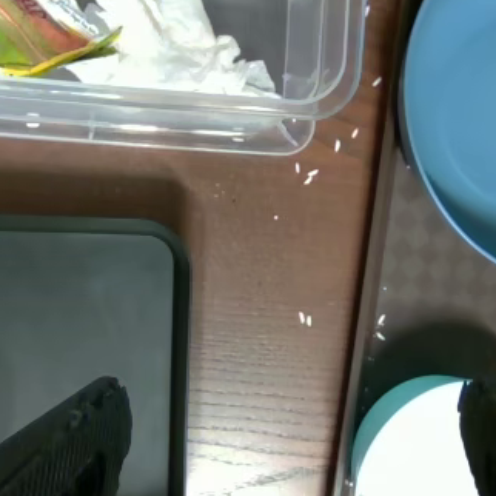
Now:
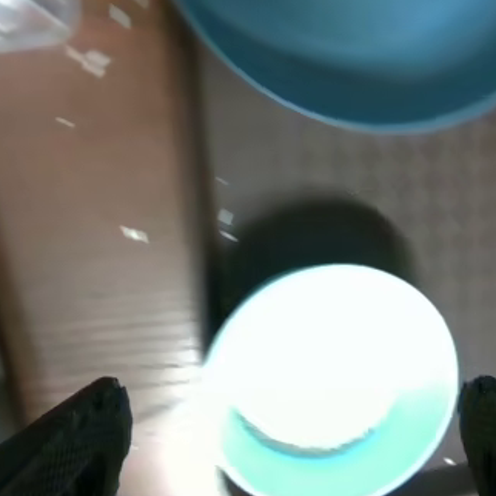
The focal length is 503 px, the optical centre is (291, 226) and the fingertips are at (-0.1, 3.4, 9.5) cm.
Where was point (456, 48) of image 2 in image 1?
out of view
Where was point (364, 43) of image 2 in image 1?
out of view
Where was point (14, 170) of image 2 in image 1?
[227, 246]
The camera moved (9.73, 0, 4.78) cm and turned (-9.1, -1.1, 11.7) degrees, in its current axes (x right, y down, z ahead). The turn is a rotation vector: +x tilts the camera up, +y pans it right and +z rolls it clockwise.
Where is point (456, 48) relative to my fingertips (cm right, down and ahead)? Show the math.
Match in image 1: out of view, so can't triangulate
Depth ~ 25.2 cm
Right of the camera = (x - centre x) * depth / focal length = (456 - 291) * 25.2 / 503 = 8.3 cm
Down from the camera = (y - centre y) * depth / focal length = (48 - 226) * 25.2 / 503 = -8.9 cm
From the fingertips = (right, down, depth) - fingertips = (8.3, -8.9, 25.2) - (-0.1, 3.4, 9.5) = (8.4, -12.3, 15.7) cm
Between the fingers? no
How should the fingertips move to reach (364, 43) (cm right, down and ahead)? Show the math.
Match in image 1: out of view, so can't triangulate
Depth ~ 25.2 cm
Right of the camera = (x - centre x) * depth / focal length = (364 - 291) * 25.2 / 503 = 3.7 cm
Down from the camera = (y - centre y) * depth / focal length = (43 - 226) * 25.2 / 503 = -9.2 cm
From the fingertips = (right, down, depth) - fingertips = (3.7, -9.2, 25.2) - (-0.1, 3.4, 9.5) = (3.8, -12.6, 15.7) cm
Between the fingers? no
